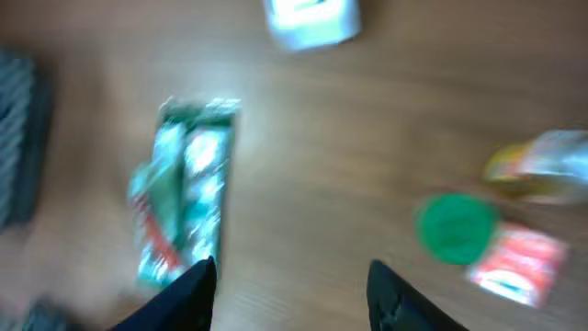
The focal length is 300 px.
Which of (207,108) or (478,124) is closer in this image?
(478,124)

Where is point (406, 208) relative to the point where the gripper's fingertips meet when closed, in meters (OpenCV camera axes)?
(0.141, 0.018, 0.267)

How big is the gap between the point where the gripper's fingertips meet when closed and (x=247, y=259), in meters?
0.36

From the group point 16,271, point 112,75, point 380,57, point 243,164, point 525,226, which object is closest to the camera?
point 525,226

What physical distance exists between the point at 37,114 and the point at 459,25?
0.73 meters

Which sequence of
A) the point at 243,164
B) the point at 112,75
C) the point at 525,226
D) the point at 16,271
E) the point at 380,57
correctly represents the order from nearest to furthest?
the point at 525,226 < the point at 380,57 < the point at 243,164 < the point at 112,75 < the point at 16,271

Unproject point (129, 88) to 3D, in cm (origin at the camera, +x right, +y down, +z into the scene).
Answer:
(-28.5, -13.4, 52.2)

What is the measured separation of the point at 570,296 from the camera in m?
0.30

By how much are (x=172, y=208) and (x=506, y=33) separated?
50.0 cm

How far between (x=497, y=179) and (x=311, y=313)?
27.8 cm

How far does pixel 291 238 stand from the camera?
409mm

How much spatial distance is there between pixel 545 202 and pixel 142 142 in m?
0.56

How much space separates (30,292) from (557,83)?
91.6 cm

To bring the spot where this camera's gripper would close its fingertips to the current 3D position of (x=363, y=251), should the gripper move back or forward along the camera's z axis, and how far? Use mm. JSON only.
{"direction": "forward", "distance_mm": 282}

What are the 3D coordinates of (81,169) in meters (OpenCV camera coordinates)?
(-0.393, 0.009, 0.554)

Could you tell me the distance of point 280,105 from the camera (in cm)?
42.4

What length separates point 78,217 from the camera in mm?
552

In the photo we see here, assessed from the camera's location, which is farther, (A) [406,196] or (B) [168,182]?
(B) [168,182]

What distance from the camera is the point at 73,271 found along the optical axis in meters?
0.55

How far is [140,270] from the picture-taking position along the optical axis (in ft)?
1.63

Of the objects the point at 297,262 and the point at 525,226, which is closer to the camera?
the point at 525,226

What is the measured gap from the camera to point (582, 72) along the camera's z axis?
0.31 m

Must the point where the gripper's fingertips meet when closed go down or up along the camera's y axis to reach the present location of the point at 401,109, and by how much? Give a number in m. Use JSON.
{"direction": "up", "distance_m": 0.103}

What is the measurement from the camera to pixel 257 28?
1.448ft

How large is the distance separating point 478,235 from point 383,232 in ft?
0.40

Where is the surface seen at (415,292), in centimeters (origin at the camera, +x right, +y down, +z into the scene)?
(3.0, 3.1, 7.1)

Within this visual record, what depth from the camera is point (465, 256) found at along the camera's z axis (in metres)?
0.26
